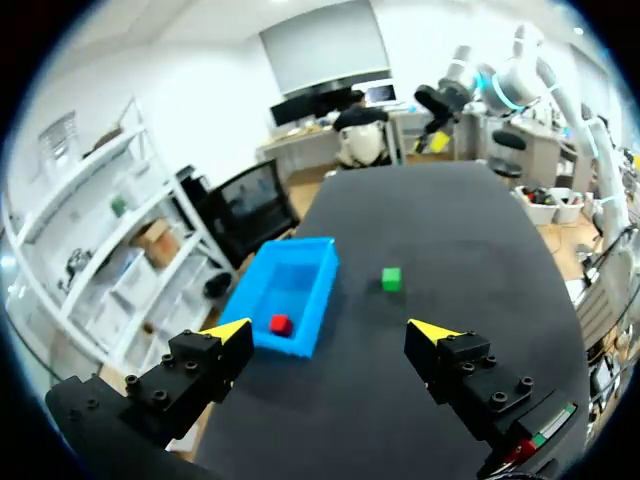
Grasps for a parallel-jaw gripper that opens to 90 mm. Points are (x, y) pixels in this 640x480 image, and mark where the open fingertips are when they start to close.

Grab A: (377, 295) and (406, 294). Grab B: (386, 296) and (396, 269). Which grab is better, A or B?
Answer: B

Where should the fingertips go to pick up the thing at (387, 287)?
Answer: [[378, 283], [405, 282]]

